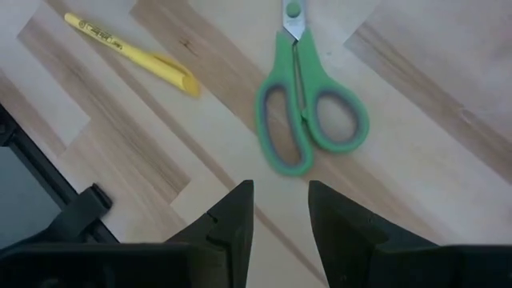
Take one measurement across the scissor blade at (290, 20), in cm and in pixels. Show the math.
Real size: about 1.6 cm
Opposite edges: (283, 20), (305, 20)
Size in pixels = 305 - 283 = 22 px
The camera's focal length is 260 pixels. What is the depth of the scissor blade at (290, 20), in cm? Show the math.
Distance from the camera = focal length * real size / size in pixels = 260 * 1.6 / 22 = 18.9 cm
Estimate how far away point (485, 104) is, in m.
0.172
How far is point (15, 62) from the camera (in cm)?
23.7
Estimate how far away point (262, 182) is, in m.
0.196
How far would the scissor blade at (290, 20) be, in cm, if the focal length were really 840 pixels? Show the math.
Distance from the camera = focal length * real size / size in pixels = 840 * 1.6 / 22 = 61.1 cm
